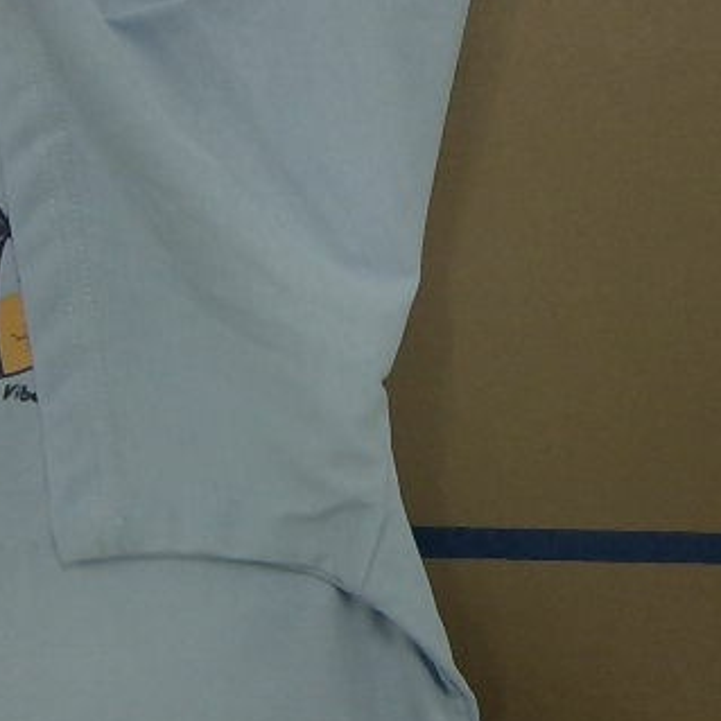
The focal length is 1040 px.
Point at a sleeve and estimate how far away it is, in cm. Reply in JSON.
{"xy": [220, 150], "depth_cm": 33.0}
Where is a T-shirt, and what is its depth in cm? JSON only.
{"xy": [68, 21], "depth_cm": 33.0}
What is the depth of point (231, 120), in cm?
33.1
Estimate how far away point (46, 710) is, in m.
0.322
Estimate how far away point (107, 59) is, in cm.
33.0
